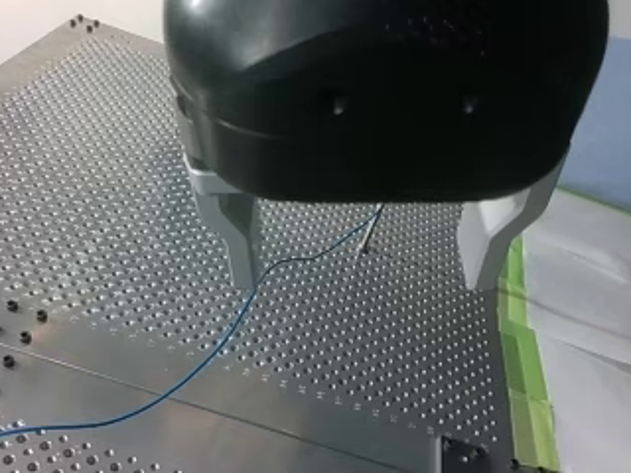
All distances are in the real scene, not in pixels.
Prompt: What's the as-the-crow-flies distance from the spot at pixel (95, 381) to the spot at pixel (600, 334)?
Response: 0.663 m

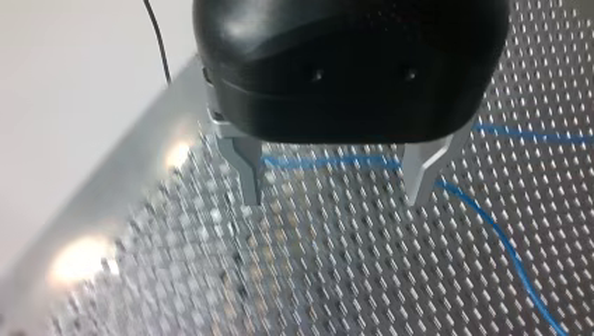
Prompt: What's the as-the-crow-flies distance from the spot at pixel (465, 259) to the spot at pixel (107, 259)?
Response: 0.334 m

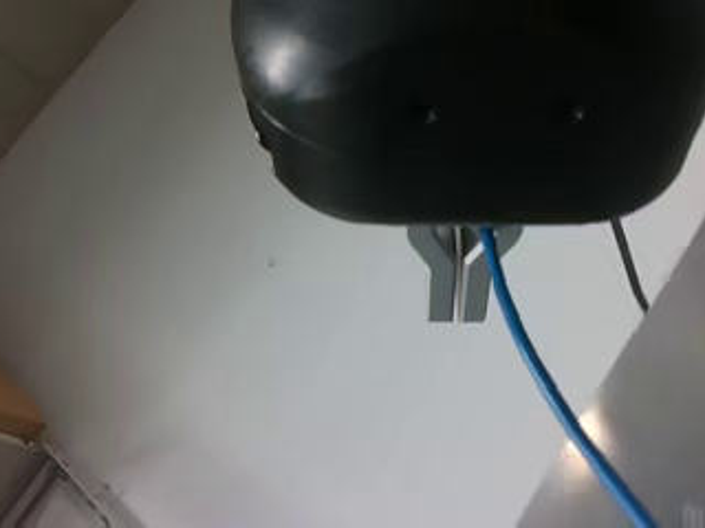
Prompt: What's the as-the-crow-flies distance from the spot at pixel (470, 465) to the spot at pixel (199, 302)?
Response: 0.683 m

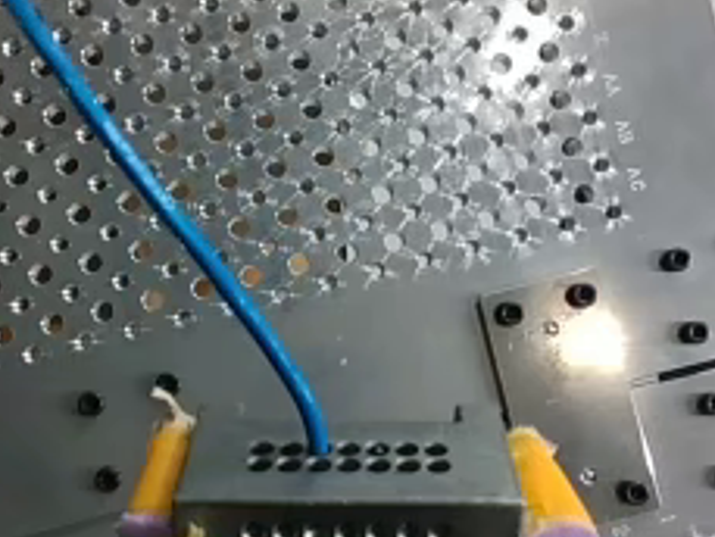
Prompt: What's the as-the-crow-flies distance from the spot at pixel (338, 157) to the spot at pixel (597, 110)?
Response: 0.108 m

